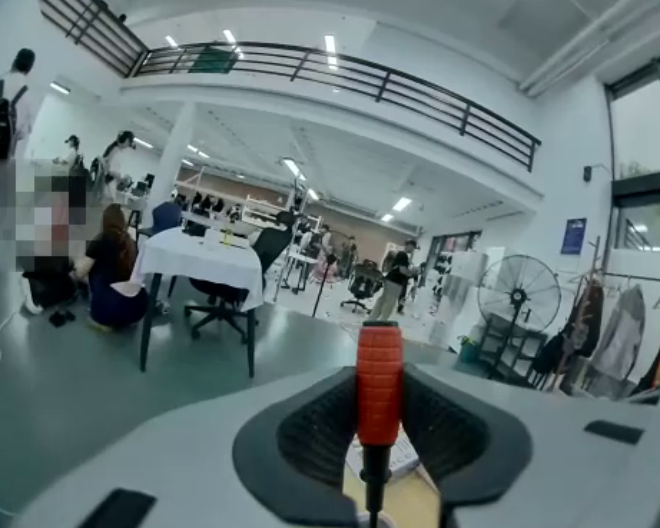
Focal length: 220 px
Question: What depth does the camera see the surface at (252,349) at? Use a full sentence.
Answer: The depth of the surface at (252,349) is 134 cm.

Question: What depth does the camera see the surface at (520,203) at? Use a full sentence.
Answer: The depth of the surface at (520,203) is 224 cm.

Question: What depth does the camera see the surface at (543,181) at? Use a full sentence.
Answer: The depth of the surface at (543,181) is 207 cm.

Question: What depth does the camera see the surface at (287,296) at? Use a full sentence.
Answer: The depth of the surface at (287,296) is 389 cm.

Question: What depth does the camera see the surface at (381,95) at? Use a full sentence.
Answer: The depth of the surface at (381,95) is 244 cm.

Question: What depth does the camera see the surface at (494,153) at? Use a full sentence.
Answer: The depth of the surface at (494,153) is 216 cm.

